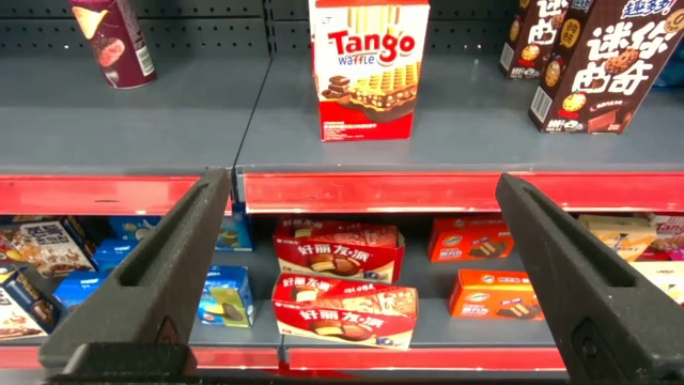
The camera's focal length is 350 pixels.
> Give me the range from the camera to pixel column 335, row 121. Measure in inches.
13.8 in
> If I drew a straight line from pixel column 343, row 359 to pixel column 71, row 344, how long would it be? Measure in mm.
582 mm
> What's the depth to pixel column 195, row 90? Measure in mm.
463 mm
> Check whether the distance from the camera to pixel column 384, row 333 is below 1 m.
yes
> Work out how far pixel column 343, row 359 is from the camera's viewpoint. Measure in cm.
58.1 cm
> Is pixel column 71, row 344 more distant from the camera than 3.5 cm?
yes
